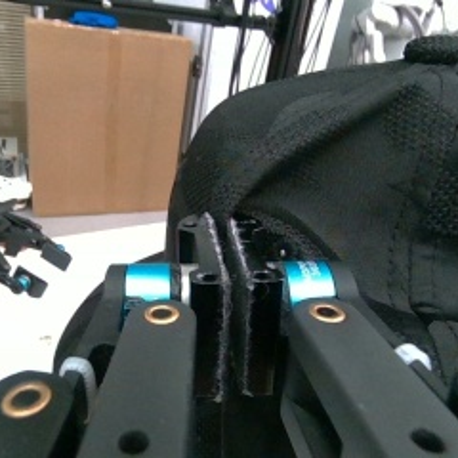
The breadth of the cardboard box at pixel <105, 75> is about 72.1 centimetres.
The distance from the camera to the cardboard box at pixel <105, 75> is 182.6 centimetres.
